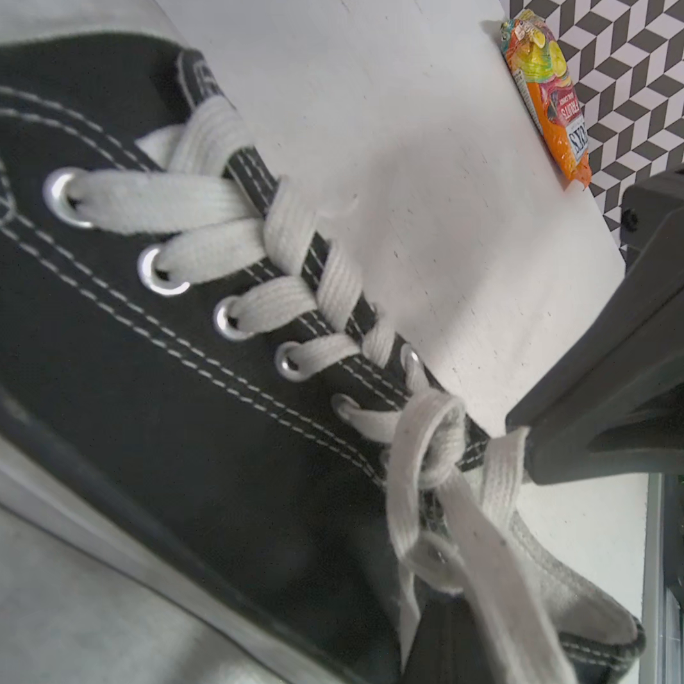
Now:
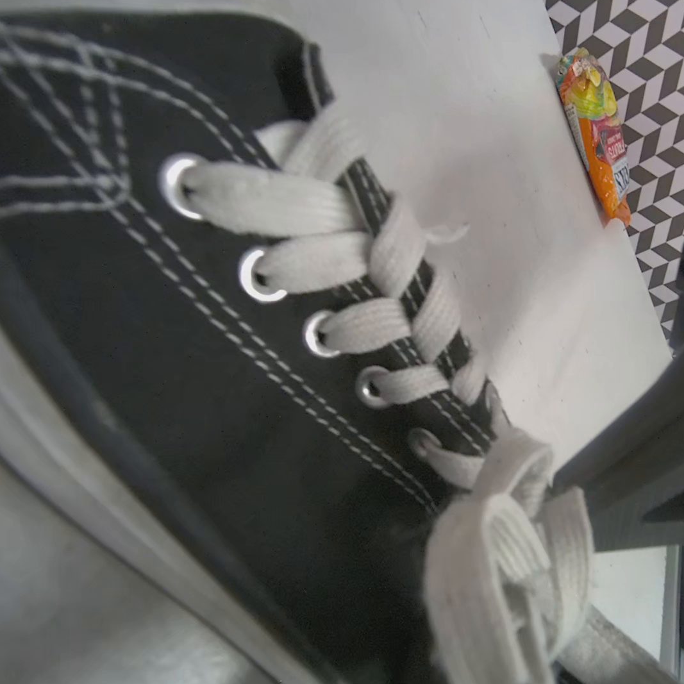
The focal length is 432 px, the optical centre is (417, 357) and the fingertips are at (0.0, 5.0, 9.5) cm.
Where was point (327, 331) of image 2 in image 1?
[236, 315]
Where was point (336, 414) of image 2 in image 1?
[259, 391]
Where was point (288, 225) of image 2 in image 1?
[176, 221]
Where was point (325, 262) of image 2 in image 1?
[221, 250]
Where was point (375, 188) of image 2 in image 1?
[260, 175]
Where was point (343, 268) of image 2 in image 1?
[240, 254]
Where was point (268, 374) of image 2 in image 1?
[182, 361]
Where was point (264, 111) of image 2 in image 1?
[143, 119]
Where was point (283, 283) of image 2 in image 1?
[184, 276]
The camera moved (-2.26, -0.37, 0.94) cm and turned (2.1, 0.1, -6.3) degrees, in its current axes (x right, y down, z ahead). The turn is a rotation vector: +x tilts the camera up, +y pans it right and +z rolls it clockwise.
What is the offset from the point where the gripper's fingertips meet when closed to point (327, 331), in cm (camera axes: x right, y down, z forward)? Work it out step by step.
Same point in image 1: (236, 315)
Lens distortion: small
Without the rotation = (236, 315) rotated by (-2.1, -0.1, 6.3) degrees = (241, 311)
Disparity in x = 241 - 327 = -86 px
Pixels from centre = 241 - 417 = -176 px
Depth = (focal length · move right - pixels from centre · move ahead) / disparity = (432 · (-2.26) - (-176) · 0.94) / (-86) = (-976.32 - (-165.44)) / (-86) = -810.88 / (-86) = 9.4 cm
Right of the camera = (x - centre x) · depth / focal length = (327 - 417) · 9.4 / 432 = -2.0 cm
Down from the camera = (y - centre y) · depth / focal length = (331 - 357) · 9.4 / 432 = -0.6 cm
From the fingertips = (right, down, depth) - fingertips = (-2.0, -0.6, 9.4) - (0.0, 5.0, 9.5) = (-2.0, -5.6, -0.1) cm
Would the fingertips close on that exact spot? no
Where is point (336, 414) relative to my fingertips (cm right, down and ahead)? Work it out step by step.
Same point in image 1: (259, 391)
Lens distortion: small
Without the rotation = (259, 391) rotated by (-2.1, -0.1, 6.3) degrees = (254, 389)
Disparity in x = 254 - 336 = -82 px
Pixels from centre = 254 - 417 = -163 px
Depth = (focal length · move right - pixels from centre · move ahead) / disparity = (432 · (-2.26) - (-163) · 0.94) / (-82) = (-976.32 - (-153.22)) / (-82) = -823.1 / (-82) = 10.0 cm
Right of the camera = (x - centre x) · depth / focal length = (336 - 417) · 10.0 / 432 = -1.9 cm
Down from the camera = (y - centre y) · depth / focal length = (414 - 357) · 10.0 / 432 = 1.3 cm
From the fingertips = (right, down, depth) - fingertips = (-1.9, 1.3, 10.0) - (0.0, 5.0, 9.5) = (-1.9, -3.7, 0.5) cm
Would the fingertips close on that exact spot? no
